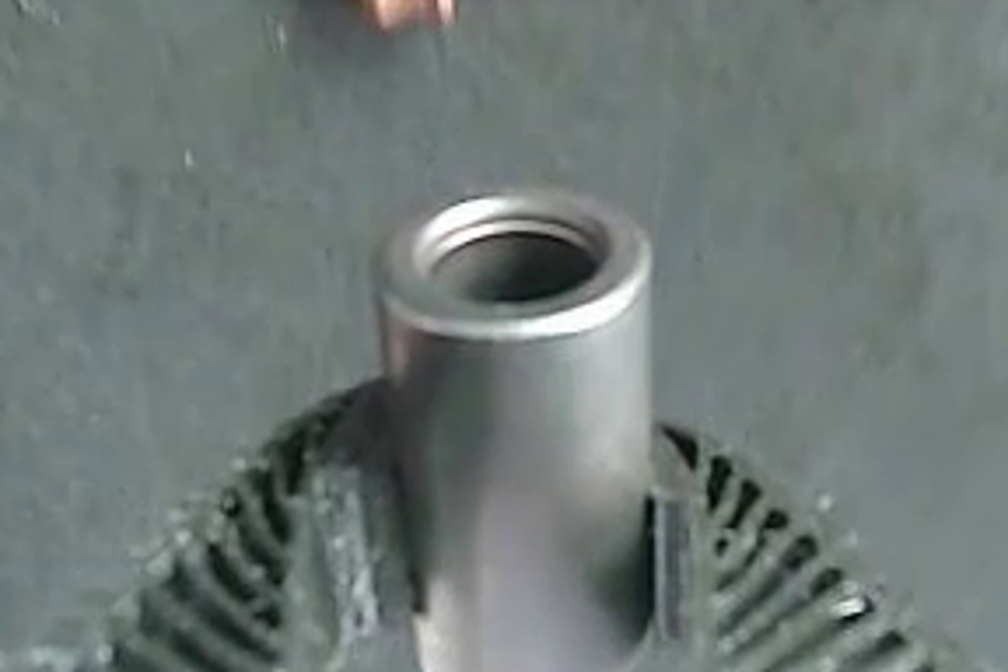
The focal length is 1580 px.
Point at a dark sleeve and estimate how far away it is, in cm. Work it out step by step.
Pixel: (516, 397)
Edges: (392, 464), (657, 447)
Span in pixels = √((657 − 392)² + (464 − 447)²) = 266 px
True span ≈ 1.9 cm
Distance = focal length × true span / span in pixels = 1580 × 1.9 / 266 = 11.3 cm
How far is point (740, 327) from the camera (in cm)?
24.3
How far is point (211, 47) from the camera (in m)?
0.219
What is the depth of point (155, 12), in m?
0.216
